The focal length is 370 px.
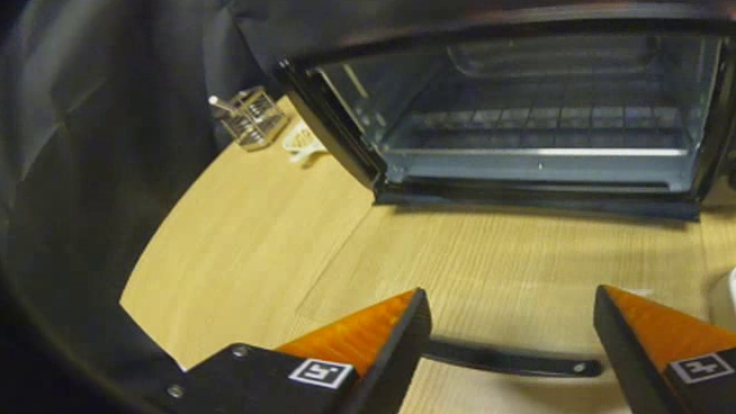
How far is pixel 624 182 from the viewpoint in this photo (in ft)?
0.71

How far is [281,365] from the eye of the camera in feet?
0.30

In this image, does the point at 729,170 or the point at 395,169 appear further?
the point at 395,169

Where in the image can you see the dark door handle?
[512,361]

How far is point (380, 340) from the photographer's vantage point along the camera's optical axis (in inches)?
4.48

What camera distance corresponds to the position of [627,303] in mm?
102

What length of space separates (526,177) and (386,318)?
0.651 feet

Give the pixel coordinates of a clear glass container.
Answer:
(253, 115)

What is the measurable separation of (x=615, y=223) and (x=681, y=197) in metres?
0.06

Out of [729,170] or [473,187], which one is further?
[473,187]

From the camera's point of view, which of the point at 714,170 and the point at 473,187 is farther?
the point at 473,187

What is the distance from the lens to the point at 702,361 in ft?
0.18

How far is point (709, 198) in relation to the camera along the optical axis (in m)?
0.17

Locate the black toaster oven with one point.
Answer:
[558, 98]

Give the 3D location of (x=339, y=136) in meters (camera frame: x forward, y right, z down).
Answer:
(0.312, -0.027, -0.067)

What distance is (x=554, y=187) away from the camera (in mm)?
251

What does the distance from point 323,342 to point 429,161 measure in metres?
0.25

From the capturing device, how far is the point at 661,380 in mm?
58

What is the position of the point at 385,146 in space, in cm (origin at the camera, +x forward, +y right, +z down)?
(34.2, 1.5, -6.4)
